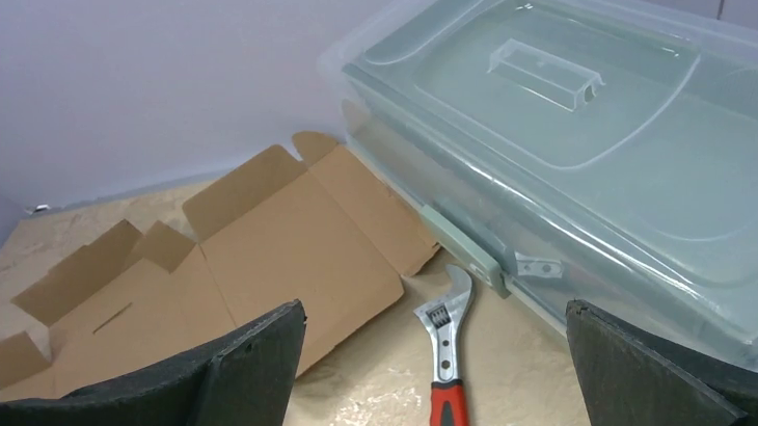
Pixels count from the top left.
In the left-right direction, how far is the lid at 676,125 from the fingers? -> right: 133 millimetres
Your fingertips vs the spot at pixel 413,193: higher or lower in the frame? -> lower
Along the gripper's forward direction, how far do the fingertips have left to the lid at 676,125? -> 126 millimetres
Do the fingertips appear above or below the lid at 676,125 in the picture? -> below
